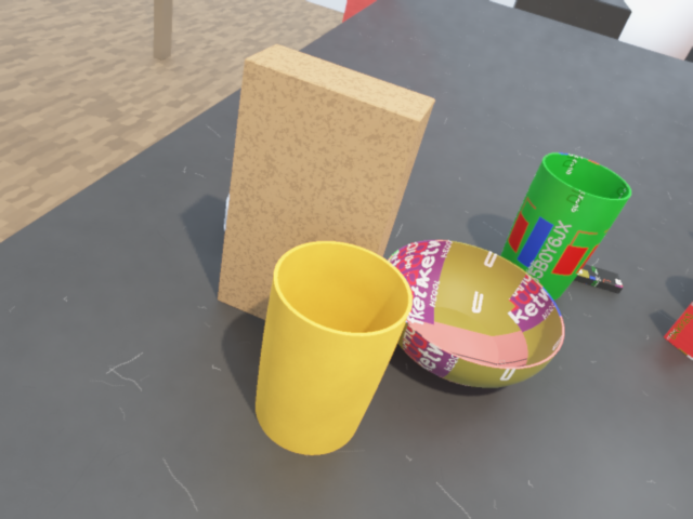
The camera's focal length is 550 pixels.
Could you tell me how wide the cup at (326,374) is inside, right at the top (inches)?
3 inches
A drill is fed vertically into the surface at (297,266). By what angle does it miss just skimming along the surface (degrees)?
0°
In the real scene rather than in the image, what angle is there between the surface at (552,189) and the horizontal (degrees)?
90°
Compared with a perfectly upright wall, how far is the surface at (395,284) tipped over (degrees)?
0°
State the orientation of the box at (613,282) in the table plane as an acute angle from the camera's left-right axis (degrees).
11°
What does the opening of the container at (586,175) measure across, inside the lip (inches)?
3 inches
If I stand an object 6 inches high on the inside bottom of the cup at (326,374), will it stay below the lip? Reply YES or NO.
NO
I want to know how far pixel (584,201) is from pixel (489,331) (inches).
5 inches
